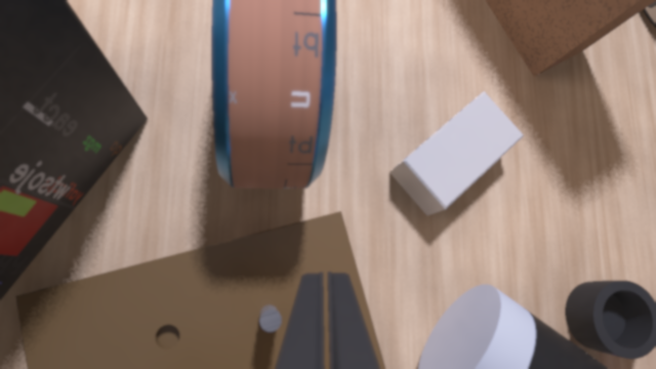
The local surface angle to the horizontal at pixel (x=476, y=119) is 0°.
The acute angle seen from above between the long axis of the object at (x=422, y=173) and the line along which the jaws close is 40°.
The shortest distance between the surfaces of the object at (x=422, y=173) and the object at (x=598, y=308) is 2.8 in.
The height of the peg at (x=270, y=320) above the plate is 1.0 in.
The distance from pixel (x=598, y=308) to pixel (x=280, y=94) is 6.4 in.
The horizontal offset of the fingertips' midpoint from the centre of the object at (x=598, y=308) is 5.5 in.
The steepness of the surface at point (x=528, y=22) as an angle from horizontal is 90°.
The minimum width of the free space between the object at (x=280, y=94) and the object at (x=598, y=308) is 5.2 in.
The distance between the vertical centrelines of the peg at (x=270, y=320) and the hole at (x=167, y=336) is 1.5 in.
